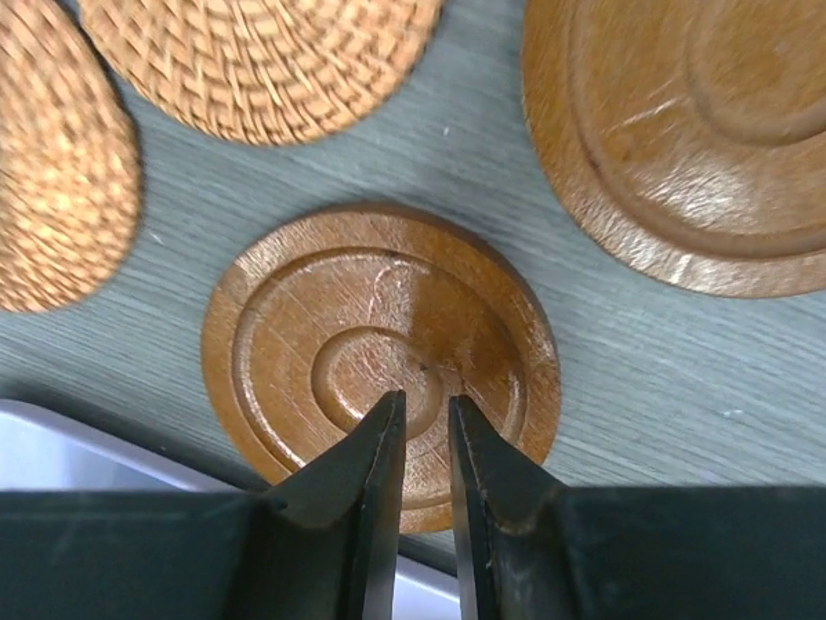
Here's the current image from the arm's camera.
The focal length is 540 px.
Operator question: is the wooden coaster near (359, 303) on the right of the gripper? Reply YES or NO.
NO
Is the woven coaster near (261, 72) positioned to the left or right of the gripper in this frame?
left
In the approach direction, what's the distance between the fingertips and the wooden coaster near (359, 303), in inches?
~0.9 inches
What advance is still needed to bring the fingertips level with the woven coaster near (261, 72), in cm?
~5.2 centimetres
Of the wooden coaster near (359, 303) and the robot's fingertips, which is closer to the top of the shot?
the wooden coaster near (359, 303)
